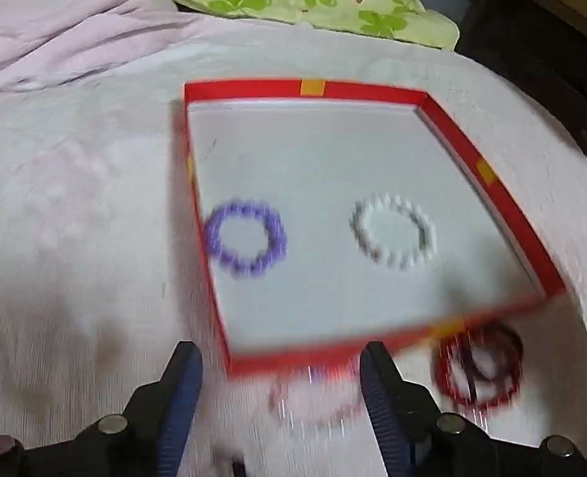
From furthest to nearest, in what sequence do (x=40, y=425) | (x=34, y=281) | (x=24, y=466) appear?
(x=34, y=281) → (x=40, y=425) → (x=24, y=466)

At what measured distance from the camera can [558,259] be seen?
32.3 cm

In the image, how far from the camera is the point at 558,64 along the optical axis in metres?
0.792

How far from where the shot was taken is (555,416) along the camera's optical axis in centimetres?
21.1

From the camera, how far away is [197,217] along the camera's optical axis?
22.7 centimetres

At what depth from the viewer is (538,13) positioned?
83.5 centimetres

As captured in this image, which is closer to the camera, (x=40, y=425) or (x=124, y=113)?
(x=40, y=425)

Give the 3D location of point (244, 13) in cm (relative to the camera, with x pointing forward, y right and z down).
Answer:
(55.8, -7.7, -37.1)

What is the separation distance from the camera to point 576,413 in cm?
21.4

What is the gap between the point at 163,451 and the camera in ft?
0.215

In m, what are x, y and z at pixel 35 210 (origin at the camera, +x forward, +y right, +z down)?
(0.239, -0.189, -0.022)

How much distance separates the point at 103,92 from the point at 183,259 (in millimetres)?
247

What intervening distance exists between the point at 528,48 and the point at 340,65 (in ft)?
2.669

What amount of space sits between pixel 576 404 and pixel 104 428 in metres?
0.313

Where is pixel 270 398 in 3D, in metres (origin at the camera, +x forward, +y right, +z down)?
(0.196, -0.012, 0.086)

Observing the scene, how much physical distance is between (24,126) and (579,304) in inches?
22.02

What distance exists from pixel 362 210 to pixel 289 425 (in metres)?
0.162

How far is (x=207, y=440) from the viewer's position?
175 millimetres

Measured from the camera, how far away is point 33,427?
0.501ft

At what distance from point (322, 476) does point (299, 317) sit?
3.66 inches

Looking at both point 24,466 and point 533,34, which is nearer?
point 24,466

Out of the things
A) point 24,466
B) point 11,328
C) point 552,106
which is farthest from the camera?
point 552,106
